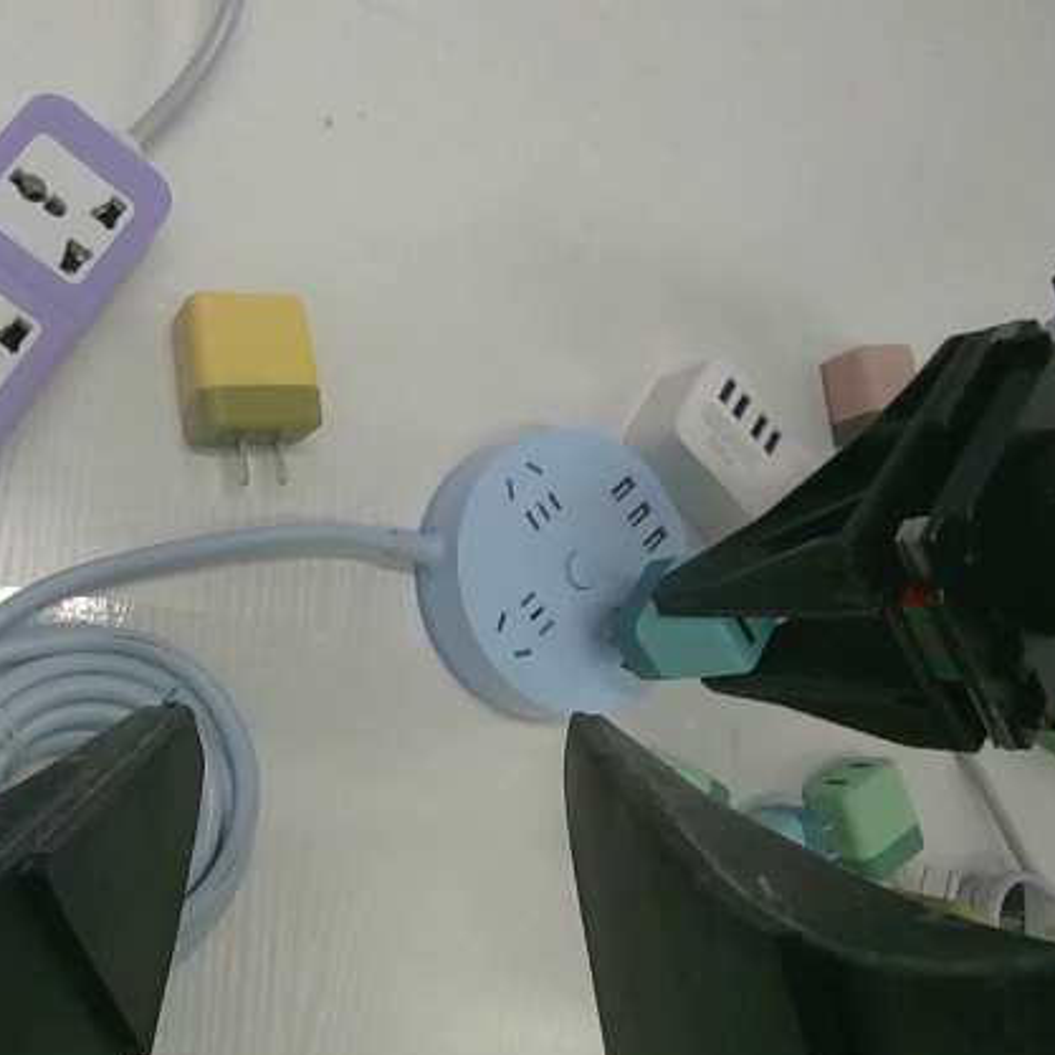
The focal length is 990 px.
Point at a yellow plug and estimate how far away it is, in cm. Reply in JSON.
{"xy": [249, 378], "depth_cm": 31.0}
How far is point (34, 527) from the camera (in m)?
0.30
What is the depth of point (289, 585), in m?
0.34
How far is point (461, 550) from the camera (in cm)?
33.8
